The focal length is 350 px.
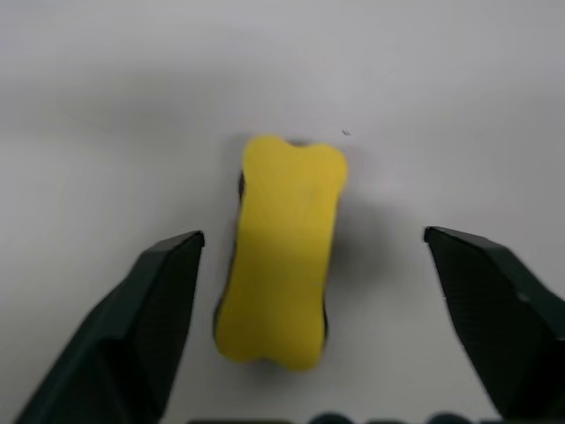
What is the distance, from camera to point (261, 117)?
13.4 cm

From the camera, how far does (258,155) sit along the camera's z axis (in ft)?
0.36

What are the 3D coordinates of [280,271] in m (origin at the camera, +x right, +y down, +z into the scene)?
(0.001, 0.018, 0.106)

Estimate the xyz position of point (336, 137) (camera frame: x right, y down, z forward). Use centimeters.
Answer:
(2.2, -2.9, 13.4)

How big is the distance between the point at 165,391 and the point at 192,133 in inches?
3.56

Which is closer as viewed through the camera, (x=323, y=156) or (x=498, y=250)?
(x=498, y=250)

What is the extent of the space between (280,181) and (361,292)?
1.92 inches

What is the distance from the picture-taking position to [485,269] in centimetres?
7.6

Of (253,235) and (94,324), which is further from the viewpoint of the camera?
(253,235)

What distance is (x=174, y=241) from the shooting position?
90 mm

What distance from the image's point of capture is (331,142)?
133mm

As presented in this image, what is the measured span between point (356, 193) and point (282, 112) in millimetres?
42

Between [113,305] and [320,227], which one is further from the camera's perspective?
[320,227]

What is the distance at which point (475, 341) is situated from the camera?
8.0cm

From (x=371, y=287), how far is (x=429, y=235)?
0.097 ft

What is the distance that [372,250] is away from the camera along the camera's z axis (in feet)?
0.41

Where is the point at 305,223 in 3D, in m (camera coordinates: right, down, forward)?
(0.008, 0.004, 0.108)

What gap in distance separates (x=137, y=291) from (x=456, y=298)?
0.08 m

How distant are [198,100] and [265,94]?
0.03 meters

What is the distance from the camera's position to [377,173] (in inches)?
5.18

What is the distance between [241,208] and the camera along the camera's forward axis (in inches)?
4.46
